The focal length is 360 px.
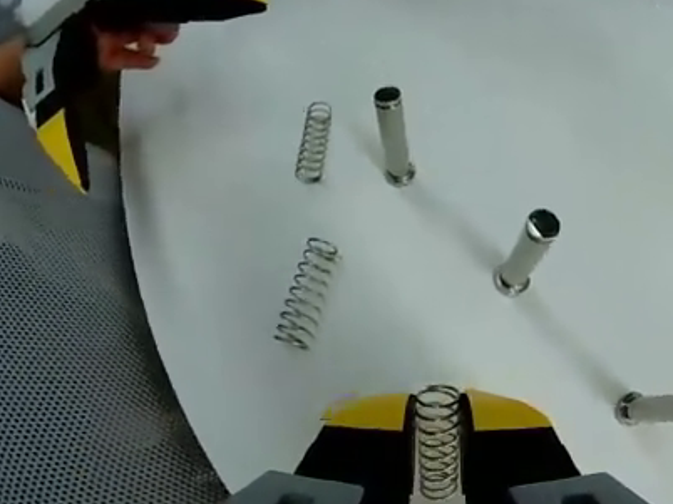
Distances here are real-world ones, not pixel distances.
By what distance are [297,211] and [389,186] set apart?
53mm

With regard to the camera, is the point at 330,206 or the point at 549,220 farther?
the point at 330,206

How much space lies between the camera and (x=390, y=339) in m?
0.157

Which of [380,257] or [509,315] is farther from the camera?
[380,257]

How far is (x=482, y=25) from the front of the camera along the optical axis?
9.21 inches

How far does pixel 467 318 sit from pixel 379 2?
0.988 feet

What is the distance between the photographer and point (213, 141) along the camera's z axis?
0.245 meters

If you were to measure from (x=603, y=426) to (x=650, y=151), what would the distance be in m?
0.174

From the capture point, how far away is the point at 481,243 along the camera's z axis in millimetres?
163

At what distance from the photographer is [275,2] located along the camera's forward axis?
0.331m

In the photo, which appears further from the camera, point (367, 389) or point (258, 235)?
point (258, 235)

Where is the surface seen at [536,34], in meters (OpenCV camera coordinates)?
(0.154, -0.183, 0.219)

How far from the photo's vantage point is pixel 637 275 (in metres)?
0.132

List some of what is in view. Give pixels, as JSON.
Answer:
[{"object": "held spring", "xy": [437, 441]}]

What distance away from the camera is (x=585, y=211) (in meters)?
0.153

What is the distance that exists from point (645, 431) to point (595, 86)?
0.230 m

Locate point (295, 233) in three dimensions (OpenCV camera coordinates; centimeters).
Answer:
(-2.3, -1.0, 19.3)

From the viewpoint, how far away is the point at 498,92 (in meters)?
0.199
